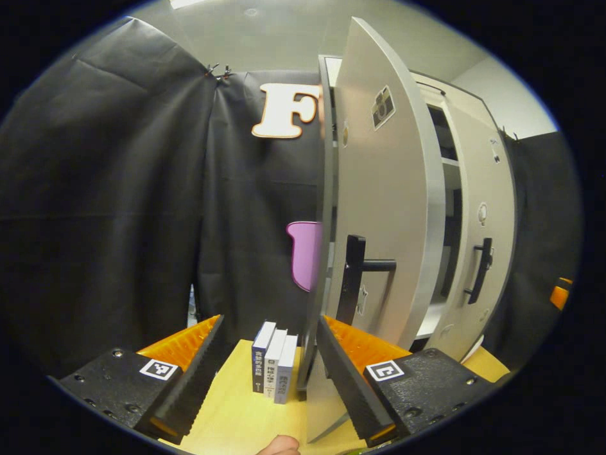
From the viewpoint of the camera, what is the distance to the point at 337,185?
13.52 inches

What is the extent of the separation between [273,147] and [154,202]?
0.460 meters

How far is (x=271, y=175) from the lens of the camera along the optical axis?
2.302ft

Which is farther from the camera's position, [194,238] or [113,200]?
[194,238]

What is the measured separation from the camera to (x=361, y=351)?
9.0 cm

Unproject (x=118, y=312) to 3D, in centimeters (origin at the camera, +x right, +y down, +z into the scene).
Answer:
(-40.8, 22.3, 28.1)

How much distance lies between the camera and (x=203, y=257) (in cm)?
65.8

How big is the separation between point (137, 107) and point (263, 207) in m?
0.563

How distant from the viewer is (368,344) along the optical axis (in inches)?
3.85

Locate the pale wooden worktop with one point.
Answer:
(231, 422)

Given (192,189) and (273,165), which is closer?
(192,189)

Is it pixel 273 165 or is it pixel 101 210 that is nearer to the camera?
pixel 101 210

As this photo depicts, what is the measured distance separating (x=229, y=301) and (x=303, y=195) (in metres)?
0.541

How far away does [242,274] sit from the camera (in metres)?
0.733

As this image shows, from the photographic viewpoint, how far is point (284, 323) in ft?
2.519

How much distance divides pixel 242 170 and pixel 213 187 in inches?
5.00

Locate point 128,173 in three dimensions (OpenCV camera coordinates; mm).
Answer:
(-392, -145, 328)

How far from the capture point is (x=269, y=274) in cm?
74.5
